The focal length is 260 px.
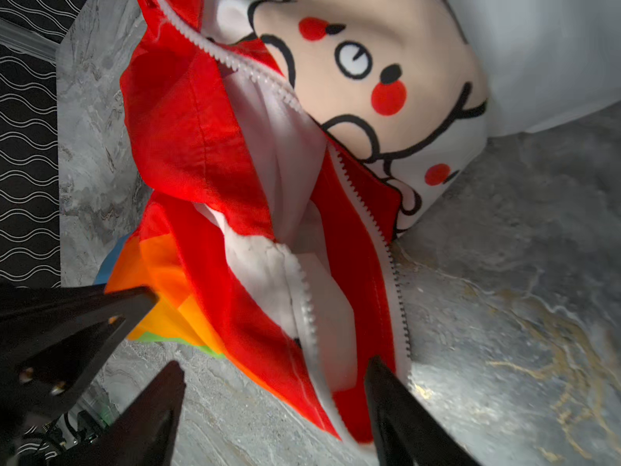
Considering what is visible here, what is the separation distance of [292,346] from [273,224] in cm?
4.6

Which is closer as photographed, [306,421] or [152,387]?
[152,387]

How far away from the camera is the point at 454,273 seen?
15.5 centimetres

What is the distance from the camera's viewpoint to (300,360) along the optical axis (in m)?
0.101

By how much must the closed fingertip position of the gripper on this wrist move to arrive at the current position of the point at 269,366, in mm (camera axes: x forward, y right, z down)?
(8, -2, 1)

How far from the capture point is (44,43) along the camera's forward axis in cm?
52.3

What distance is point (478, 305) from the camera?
15.1cm

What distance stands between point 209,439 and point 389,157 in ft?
1.019

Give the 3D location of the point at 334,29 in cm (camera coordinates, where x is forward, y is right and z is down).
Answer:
(9.7, 0.8, -7.1)

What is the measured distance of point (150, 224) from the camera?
12.6 cm

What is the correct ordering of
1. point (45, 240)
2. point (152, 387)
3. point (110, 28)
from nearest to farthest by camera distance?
point (152, 387)
point (110, 28)
point (45, 240)

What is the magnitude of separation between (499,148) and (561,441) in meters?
0.130

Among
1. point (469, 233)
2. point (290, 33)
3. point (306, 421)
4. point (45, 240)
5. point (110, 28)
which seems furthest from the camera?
point (45, 240)

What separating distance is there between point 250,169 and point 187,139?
0.041 metres

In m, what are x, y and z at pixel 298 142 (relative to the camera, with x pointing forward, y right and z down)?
(0.118, -0.006, -0.039)

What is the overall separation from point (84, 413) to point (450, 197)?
66.5 centimetres

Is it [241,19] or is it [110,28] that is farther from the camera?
[110,28]

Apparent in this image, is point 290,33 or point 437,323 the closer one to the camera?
point 290,33

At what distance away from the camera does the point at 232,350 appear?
109 millimetres

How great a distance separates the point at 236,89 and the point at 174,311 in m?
0.115

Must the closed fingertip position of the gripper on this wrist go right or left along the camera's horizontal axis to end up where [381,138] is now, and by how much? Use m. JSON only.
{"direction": "right", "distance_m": 0.043}

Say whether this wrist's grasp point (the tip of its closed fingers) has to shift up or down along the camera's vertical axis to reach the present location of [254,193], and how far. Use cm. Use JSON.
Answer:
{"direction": "up", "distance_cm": 6.3}

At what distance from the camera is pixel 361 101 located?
0.103 meters

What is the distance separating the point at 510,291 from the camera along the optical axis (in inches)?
5.70

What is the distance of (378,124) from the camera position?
10.6cm

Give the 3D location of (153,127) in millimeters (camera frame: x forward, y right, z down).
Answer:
(133, -88, -55)

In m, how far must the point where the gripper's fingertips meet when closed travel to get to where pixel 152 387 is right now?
0.039
